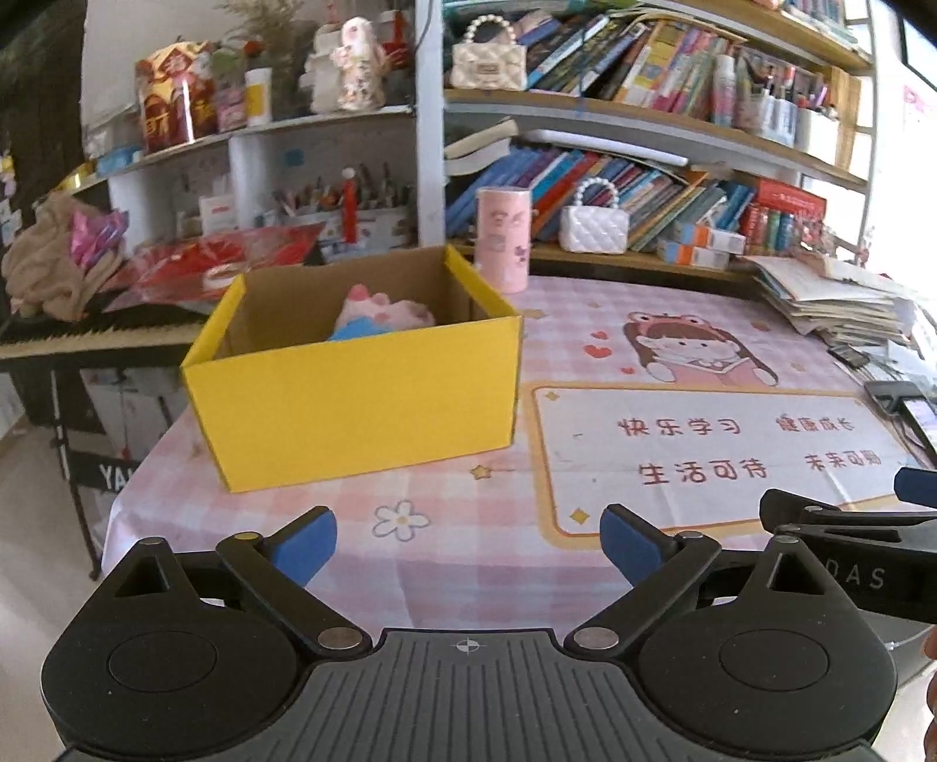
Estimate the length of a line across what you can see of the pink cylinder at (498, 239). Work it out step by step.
Actual size ~ 8.2 cm
Endpoints: (476, 239), (530, 241)
Apparent size = sqrt((530 - 476)**2 + (241 - 239)**2) = 54 px
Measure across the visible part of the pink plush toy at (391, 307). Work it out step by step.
Actual size ~ 8.8 cm
Endpoints: (343, 307), (426, 307)
Apparent size = 426 - 343 = 83 px
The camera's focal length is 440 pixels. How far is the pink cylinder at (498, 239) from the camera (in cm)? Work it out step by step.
Distance from the camera = focal length * actual size / apparent size = 440 * 8.2 / 54 = 66.8 cm
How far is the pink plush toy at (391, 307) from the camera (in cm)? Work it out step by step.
Distance from the camera = focal length * actual size / apparent size = 440 * 8.8 / 83 = 46.7 cm
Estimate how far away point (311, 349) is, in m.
0.259
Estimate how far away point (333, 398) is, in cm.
28.2
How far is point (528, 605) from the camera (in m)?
0.287
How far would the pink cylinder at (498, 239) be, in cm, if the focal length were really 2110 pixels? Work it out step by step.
Distance from the camera = focal length * actual size / apparent size = 2110 * 8.2 / 54 = 320.4 cm
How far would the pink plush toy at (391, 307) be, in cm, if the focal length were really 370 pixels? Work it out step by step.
Distance from the camera = focal length * actual size / apparent size = 370 * 8.8 / 83 = 39.2 cm
